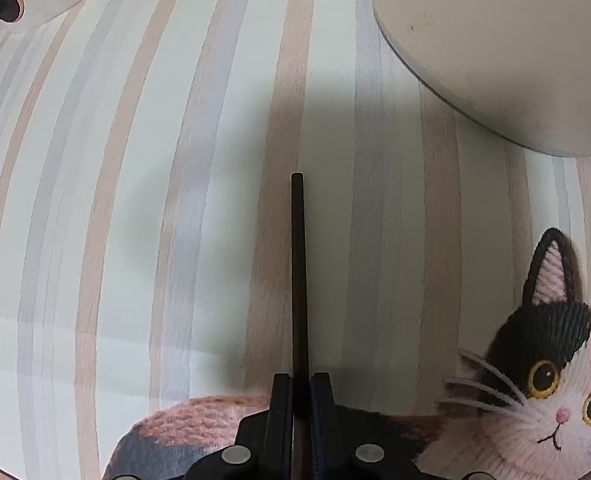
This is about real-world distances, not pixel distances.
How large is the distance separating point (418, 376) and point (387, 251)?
46mm

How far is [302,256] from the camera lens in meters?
0.12

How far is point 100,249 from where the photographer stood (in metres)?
0.13

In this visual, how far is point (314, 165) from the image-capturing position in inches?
5.16

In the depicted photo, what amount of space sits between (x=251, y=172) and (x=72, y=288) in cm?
8.7

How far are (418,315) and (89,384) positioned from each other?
0.424ft

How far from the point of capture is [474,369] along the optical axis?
0.369 ft

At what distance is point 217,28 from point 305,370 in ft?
0.51

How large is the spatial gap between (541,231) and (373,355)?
8.6 cm

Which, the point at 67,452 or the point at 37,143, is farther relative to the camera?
the point at 37,143

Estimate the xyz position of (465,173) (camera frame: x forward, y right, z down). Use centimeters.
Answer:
(12.7, 6.6, -2.8)

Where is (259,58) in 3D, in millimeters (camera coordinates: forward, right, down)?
(142, -16, -80)

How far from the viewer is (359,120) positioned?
0.439 ft

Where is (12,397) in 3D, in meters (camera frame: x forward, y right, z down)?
(0.116, -0.135, 0.067)

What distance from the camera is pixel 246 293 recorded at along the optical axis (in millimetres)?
122

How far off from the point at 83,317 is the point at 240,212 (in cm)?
7.6

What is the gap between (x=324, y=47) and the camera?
0.14 metres

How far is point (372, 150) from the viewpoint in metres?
0.13

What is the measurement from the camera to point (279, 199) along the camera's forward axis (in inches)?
5.06
